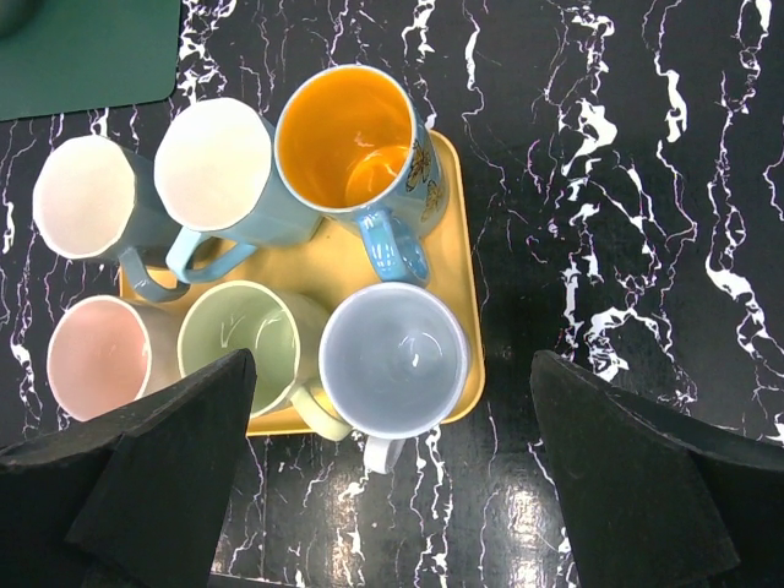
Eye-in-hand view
How far does the camera sit from the pink mug? Tell me briefly.
Looks like 350 mm.
How far is it, along the gripper's heading, from the fingertips to the yellow tray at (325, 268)? Answer in a sentence.
The yellow tray is 185 mm ahead.
Relative to where the hand is now, is the pink mug left or right? Tell me briefly.
From what I can see, left.
I need to center on the yellow tray. Shift left or right? Answer in a sentence.
For the yellow tray, it's left.
